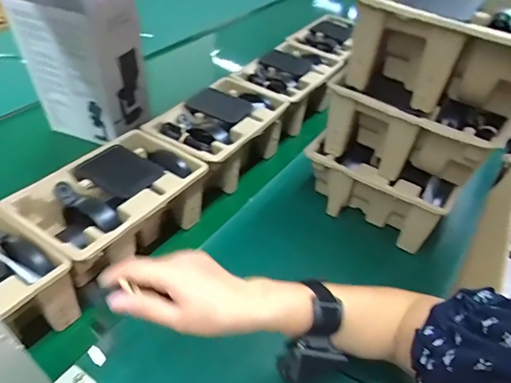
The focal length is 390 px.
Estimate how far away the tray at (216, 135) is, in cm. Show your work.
Edge pixels: (285, 97), (207, 186)
Actual span ≈ 20.9 cm
Span in pixels = √((285 − 207)² + (186 − 97)²) = 118 px
Depth = focal length × actual span ÷ span in pixels = 390 × 20.9 ÷ 118 = 69.1 cm
